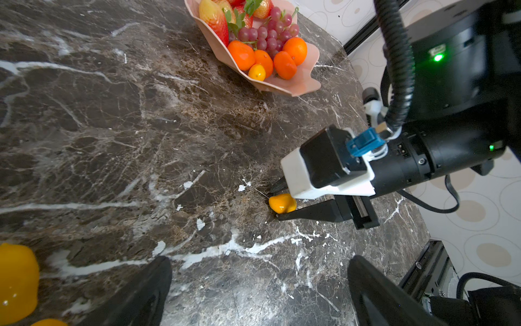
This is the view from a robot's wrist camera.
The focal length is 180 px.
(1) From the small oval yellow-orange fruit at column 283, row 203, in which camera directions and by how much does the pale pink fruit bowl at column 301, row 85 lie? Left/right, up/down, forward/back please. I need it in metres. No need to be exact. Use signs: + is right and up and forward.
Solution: (0.04, 0.17, 0.07)
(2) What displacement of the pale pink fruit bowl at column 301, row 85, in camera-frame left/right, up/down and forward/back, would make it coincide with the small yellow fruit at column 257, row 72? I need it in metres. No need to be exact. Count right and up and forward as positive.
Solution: (-0.07, 0.00, -0.04)
